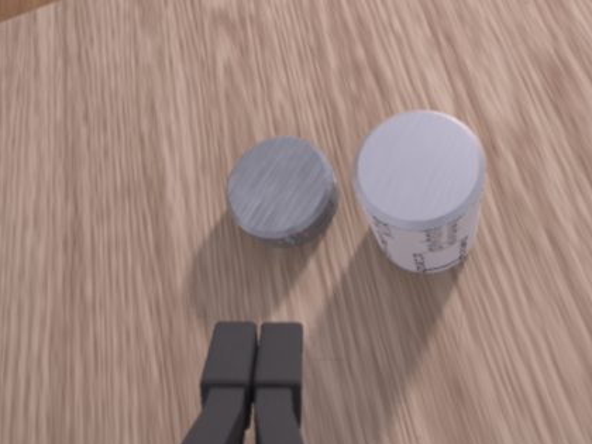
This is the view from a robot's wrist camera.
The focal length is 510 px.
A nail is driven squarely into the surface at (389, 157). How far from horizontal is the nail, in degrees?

Approx. 90°

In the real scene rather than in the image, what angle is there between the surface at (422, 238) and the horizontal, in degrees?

Approx. 90°

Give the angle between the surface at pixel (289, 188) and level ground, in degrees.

Approx. 0°

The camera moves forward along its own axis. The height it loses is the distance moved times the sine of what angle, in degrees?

Approx. 65°

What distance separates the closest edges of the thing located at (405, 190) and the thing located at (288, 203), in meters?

Approx. 0.031 m

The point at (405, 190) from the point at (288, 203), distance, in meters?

Approx. 0.120 m

